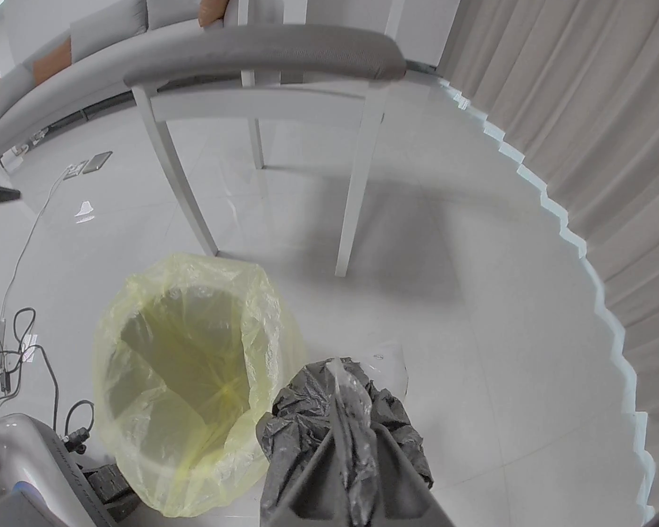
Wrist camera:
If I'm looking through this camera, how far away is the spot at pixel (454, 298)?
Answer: 57.0 cm
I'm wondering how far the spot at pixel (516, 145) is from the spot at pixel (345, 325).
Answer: 141.6 cm
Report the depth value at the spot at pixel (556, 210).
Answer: 86.2 cm
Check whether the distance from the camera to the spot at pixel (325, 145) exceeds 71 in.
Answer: No
